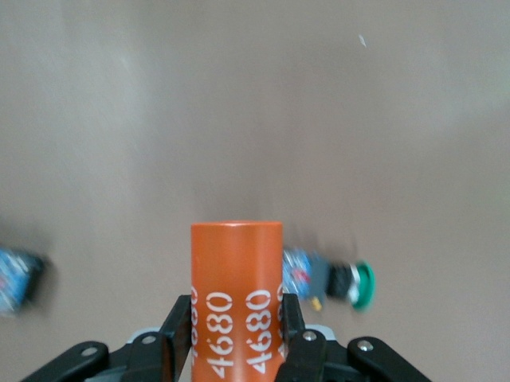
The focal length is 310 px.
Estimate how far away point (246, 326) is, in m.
0.125
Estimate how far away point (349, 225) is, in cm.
27.4
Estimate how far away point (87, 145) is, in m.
0.237
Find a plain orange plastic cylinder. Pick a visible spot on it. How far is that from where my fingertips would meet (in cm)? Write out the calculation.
Where the fingertips would meet: pixel (238, 311), depth ~ 16.4 cm
Plain orange plastic cylinder: pixel (236, 255), depth ~ 12.6 cm
Forward = object depth - fingertip depth = 12.6 - 16.4 = -3.8 cm
Right of the fingertips ~ 0.2 cm
Down from the fingertips ~ -3.8 cm
Distance = sqrt(forward**2 + right**2 + down**2) = sqrt((-3.8)**2 + 0.2**2 + (-3.8)**2) = 5.4 cm
